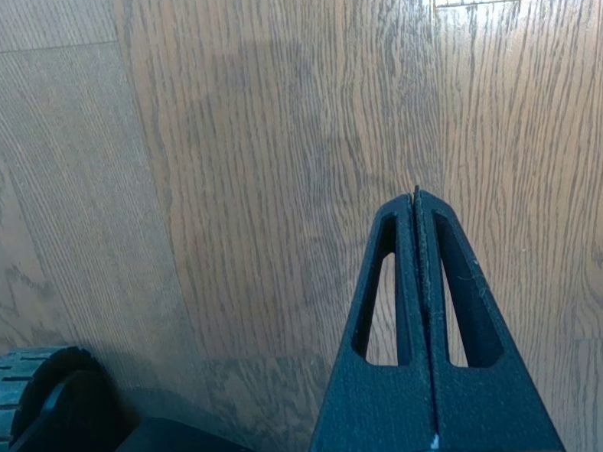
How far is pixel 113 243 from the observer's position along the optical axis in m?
0.48

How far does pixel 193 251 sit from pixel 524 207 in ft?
0.99

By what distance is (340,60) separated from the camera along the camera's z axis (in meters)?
0.39

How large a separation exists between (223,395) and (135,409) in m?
0.10

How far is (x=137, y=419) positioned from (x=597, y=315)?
0.49 metres

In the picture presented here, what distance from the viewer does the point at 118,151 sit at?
1.457 feet

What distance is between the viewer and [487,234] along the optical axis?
1.391ft

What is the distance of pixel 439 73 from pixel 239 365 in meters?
0.34

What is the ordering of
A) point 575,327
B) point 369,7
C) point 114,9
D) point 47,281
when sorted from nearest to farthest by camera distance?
point 369,7
point 114,9
point 575,327
point 47,281

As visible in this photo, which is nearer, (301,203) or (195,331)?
(301,203)

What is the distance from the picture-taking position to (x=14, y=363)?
0.45m

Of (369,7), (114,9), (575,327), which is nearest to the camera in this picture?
(369,7)

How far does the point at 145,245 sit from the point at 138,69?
0.509ft

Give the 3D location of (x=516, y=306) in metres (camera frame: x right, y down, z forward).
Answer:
(0.204, 0.077, 0.445)

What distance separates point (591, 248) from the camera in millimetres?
415

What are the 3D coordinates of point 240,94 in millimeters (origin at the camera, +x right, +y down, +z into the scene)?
(-50, -108, 410)

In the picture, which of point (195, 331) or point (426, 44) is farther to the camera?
point (195, 331)

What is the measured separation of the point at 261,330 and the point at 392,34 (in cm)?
29.8

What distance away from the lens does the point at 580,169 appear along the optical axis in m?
0.39

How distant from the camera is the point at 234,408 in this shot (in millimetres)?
530

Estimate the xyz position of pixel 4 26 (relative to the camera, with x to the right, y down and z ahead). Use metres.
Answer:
(-0.232, -0.158, 0.419)

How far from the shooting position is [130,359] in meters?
0.53

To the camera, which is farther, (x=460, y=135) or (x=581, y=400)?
(x=581, y=400)
